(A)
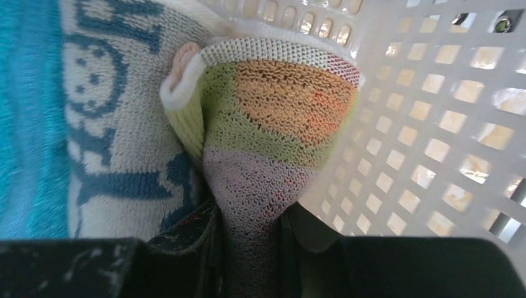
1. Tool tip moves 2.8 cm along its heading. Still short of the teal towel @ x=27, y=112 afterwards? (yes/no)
No.
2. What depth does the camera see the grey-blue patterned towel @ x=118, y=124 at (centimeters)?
10.5 cm.
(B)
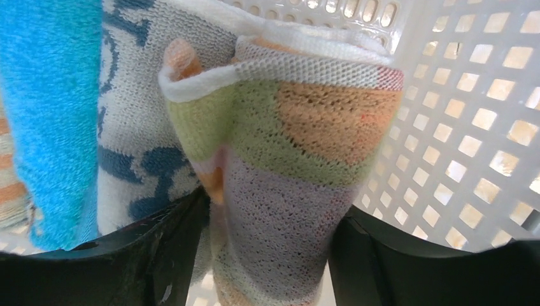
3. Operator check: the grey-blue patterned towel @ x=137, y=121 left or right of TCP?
Left.
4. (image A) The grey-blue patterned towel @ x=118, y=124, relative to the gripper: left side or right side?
Left.
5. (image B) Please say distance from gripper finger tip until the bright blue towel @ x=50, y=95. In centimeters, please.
10.6 cm.
